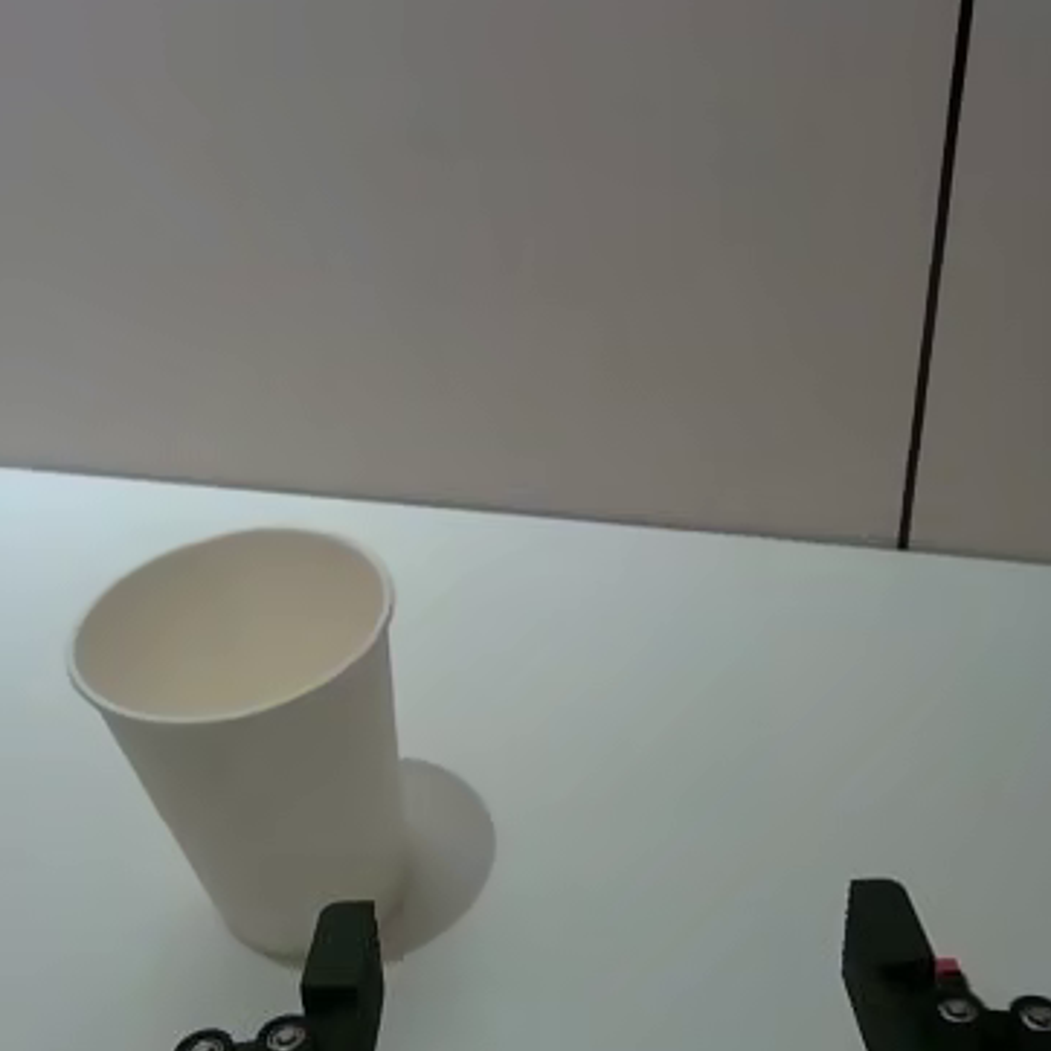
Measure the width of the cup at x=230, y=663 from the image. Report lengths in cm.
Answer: 7.4 centimetres
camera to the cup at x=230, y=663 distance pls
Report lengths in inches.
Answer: 14.1 inches
